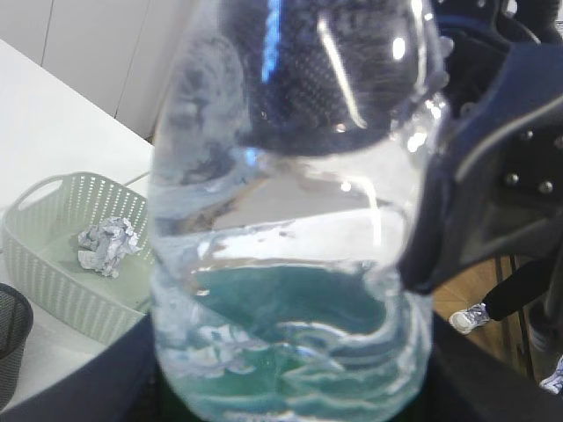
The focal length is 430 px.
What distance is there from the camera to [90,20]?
1148 millimetres

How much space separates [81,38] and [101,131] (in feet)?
1.781

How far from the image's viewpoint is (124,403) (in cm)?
6.7

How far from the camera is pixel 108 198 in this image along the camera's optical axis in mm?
567

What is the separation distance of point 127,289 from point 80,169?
0.778 feet

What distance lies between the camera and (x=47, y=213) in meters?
0.523

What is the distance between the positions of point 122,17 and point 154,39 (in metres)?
0.205

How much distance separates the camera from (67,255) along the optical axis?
21.53 inches

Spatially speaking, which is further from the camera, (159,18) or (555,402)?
(159,18)

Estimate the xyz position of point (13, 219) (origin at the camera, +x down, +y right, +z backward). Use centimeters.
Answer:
(2.4, -28.4, -46.2)

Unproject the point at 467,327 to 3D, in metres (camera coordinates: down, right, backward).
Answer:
(0.716, 1.012, -2.384)

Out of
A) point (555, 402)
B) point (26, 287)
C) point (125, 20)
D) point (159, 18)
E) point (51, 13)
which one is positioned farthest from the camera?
point (159, 18)

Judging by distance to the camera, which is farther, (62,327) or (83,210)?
(83,210)

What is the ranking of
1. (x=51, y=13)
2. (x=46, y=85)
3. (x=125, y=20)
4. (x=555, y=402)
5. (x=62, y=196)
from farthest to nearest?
(x=125, y=20), (x=51, y=13), (x=46, y=85), (x=62, y=196), (x=555, y=402)

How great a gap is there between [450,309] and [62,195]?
8.419ft

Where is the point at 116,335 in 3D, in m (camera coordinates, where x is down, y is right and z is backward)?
(0.148, -0.177, -0.465)

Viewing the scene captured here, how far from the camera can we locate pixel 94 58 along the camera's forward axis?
1263 mm

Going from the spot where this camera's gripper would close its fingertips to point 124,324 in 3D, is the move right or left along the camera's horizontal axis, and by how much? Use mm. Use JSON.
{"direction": "left", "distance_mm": 164}

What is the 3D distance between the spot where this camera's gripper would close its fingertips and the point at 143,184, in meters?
0.650

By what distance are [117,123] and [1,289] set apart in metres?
0.487

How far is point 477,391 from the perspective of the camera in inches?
2.67

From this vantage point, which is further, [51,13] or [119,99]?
[119,99]

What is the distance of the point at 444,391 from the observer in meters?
0.071

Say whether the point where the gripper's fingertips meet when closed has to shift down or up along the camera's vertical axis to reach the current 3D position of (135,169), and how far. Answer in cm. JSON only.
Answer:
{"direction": "up", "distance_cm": 7.8}

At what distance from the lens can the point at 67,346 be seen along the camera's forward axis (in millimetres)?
471

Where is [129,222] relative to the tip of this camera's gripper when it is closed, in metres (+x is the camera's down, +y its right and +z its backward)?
(0.002, -0.198, -0.436)

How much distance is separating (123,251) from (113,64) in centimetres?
100.2
